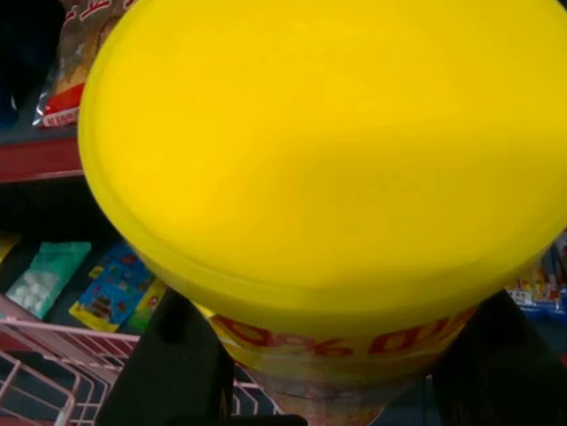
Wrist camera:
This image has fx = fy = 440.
### Can you tell how far pixel x=70, y=23 is from the camera? Spell it out.
Forty-eight centimetres

### Pixel x=37, y=193 is how far from the camera? Spell it out.
Ninety-seven centimetres

### So how far is pixel x=50, y=161 from pixel x=37, y=193? Spell it out.
Fifty-nine centimetres

### What's farther from the viewpoint: pixel x=50, y=161 or pixel x=559, y=295?
Pixel x=559, y=295

